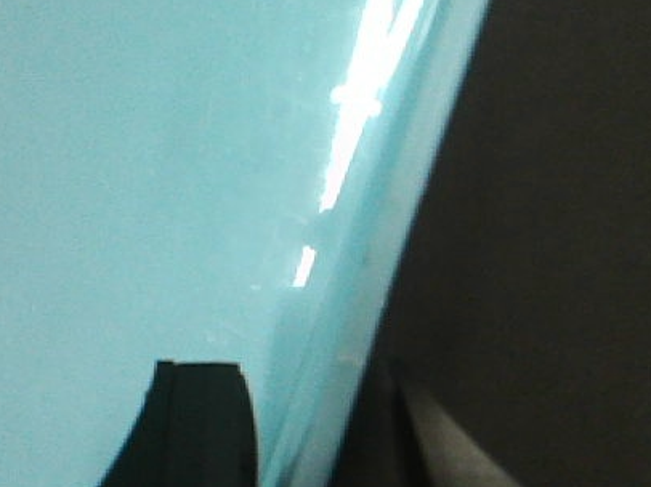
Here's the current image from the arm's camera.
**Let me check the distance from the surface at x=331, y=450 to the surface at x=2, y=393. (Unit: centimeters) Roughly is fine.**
13

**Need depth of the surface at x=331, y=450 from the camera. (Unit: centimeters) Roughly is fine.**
9

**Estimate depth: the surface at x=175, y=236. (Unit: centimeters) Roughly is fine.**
20

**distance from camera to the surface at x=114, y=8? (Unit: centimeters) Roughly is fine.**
20

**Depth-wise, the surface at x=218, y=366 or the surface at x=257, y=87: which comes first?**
surface at x=218, y=366

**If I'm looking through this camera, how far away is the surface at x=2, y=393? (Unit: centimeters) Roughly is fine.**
20

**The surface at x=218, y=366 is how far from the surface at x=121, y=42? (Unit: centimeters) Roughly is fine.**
12

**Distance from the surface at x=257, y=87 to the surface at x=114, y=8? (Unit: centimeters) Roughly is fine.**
4

